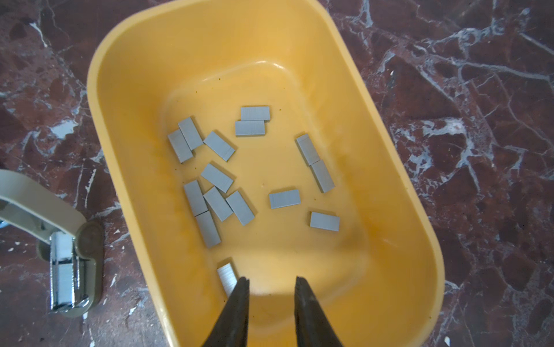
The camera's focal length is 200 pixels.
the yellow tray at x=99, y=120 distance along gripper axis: 2.2 inches.
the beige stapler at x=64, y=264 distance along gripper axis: 1.6 inches.
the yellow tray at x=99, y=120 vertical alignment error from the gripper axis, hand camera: 2.5 inches up.
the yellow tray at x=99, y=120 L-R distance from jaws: 3.9 inches to the left.
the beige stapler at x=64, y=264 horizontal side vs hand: Left.
